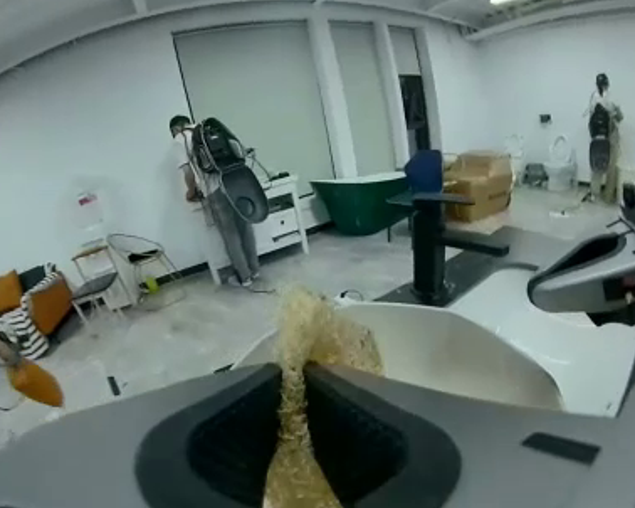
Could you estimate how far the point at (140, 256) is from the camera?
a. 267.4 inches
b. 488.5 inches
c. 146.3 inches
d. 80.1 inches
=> d
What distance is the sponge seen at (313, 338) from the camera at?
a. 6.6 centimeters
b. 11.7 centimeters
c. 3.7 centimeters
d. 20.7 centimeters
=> b
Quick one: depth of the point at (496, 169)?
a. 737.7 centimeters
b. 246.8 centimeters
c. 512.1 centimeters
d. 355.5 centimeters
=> b
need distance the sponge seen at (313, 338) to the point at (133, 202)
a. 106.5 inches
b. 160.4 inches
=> a
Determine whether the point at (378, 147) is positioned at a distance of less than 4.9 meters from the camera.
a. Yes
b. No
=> a
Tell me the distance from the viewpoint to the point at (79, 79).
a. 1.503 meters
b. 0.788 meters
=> a
